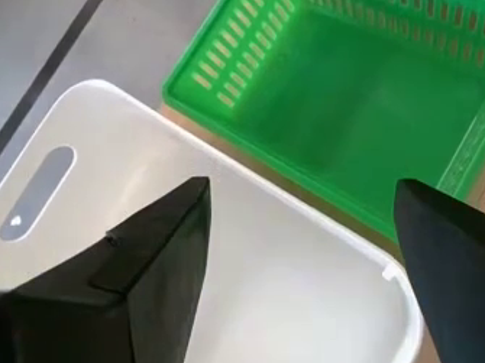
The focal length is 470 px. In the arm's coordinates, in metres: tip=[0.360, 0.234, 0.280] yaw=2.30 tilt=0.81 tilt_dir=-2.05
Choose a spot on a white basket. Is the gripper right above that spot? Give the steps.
White basket: at (267, 279)
Spot straight below the gripper: (364, 240)
Offset right in the picture ~ -0.066 m
Offset up in the picture ~ -0.008 m
Picture right, in the arm's axes = (cos(yaw), sin(yaw)) = (cos(2.30), sin(2.30)) = (-0.666, 0.746)
Picture up, in the arm's axes = (-sin(yaw), cos(yaw)) = (-0.746, -0.666)
Move = offset right * picture right + offset up * picture up = -0.066 * (-0.666, 0.746) + (-0.008) * (-0.746, -0.666) = (0.050, -0.044) m
New position = tip + move = (0.360, 0.234) + (0.050, -0.044) = (0.410, 0.190) m
Length of the move = sqrt(0.050**2 + (-0.044)**2) = 0.067 m
Lined up (within 0.02 m)? 0.067 >= 0.02, so no
